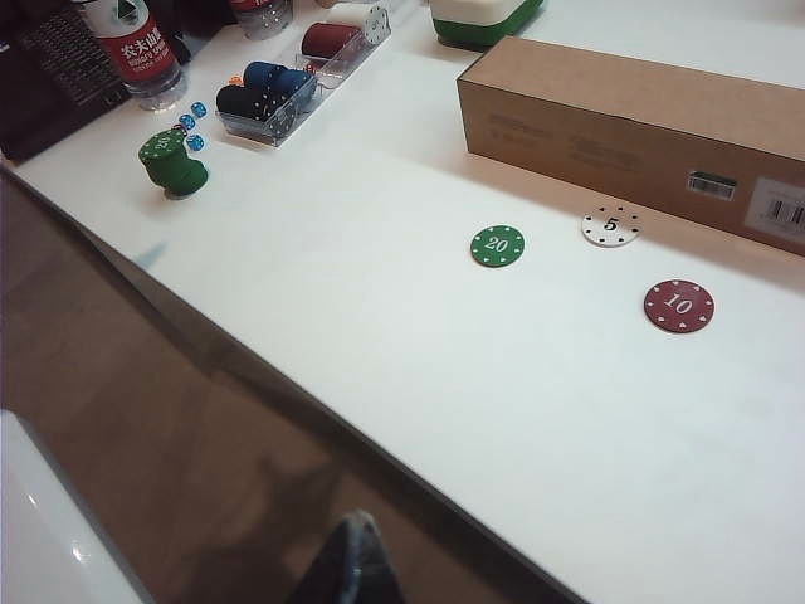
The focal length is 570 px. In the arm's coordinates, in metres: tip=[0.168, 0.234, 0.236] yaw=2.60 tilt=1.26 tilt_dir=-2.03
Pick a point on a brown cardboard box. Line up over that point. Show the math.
Brown cardboard box: pixel (629, 120)
Going straight down, the gripper lands: below the image
Offset right in the image ≈ 0.113 m
Offset up in the image ≈ 0.292 m
Image right, in the arm's axes = (cos(yaw), sin(yaw)) = (cos(2.60), sin(2.60)) = (-0.857, 0.516)
Image up, in the arm's axes = (-sin(yaw), cos(yaw)) = (-0.516, -0.857)
Move = offset right × image right + offset up × image up = 0.113 × (-0.857, 0.516) + 0.292 × (-0.516, -0.857) = (-0.248, -0.192) m
New position = tip + move = (0.168, 0.234) + (-0.248, -0.192) = (-0.080, 0.042) m
Distance to move = √((-0.248)² + (-0.192)²) = 0.314 m
Lined up already (within 0.02 m)? 0.314 ≥ 0.02, so no
